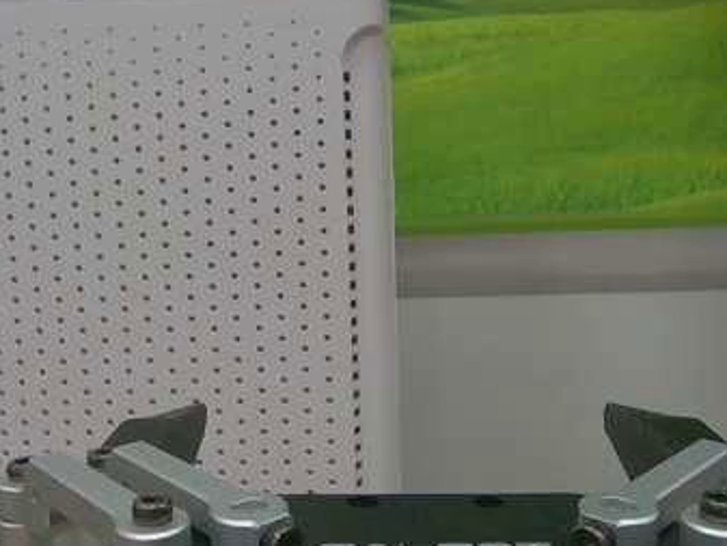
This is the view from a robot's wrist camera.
Prompt: Of point column 628, row 344 and point column 240, row 311, which one is farther from the camera?
Response: point column 628, row 344

Prompt: Depth reading at point column 331, row 111?
Response: 24.3 in

Prompt: distance camera point column 398, row 119
Response: 44.0 in

Prompt: So how far away from us is point column 177, row 264 in this picture?
Response: 25.2 in

Prompt: So how far away from us is point column 602, row 266 in this picture?
Response: 44.6 in

Prompt: Distance of point column 249, row 430 from the lens?
Response: 25.8 in

Prompt: What's the length of the vector from point column 331, row 111 to point column 602, row 266?
Response: 24.7 in

